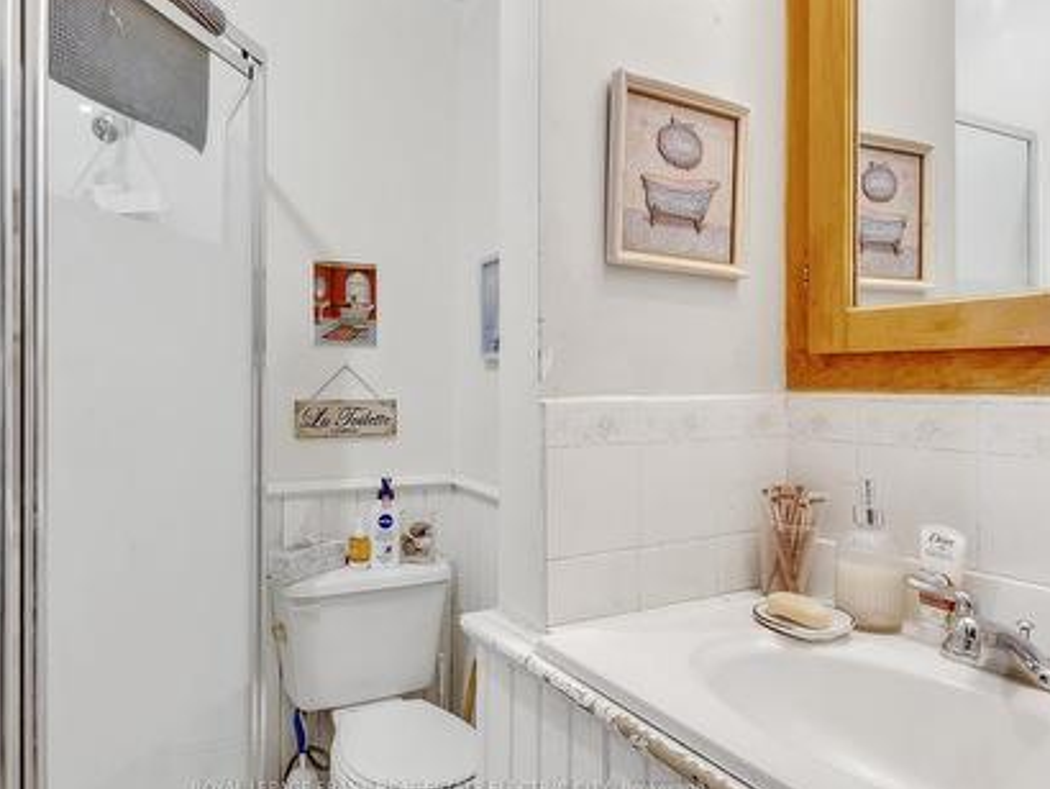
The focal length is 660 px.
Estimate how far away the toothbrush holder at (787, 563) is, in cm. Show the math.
Opposite edges: (792, 525), (792, 592)
Physical size ≈ 10.0 cm
Apparent size = 592 - 525 = 67 px
Distance from the camera = focal length · physical size / apparent size = 660 · 10.0 / 67 = 98.5 cm
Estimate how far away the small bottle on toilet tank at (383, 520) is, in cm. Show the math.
Opposite edges: (385, 476), (385, 564)
Physical size ≈ 23.1 cm
Apparent size = 564 - 476 = 88 px
Distance from the camera = focal length · physical size / apparent size = 660 · 23.1 / 88 = 173.3 cm
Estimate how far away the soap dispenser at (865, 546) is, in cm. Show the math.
Opposite edges: (870, 479), (870, 632)
Physical size ≈ 20.0 cm
Apparent size = 632 - 479 = 153 px
Distance from the camera = focal length · physical size / apparent size = 660 · 20.0 / 153 = 86.3 cm
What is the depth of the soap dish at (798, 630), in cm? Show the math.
Opposite edges: (752, 616), (852, 629)
Physical size ≈ 12.9 cm
Apparent size = √((852 - 752)² + (629 - 616)²) = 101 px
Distance from the camera = focal length · physical size / apparent size = 660 · 12.9 / 101 = 84.3 cm
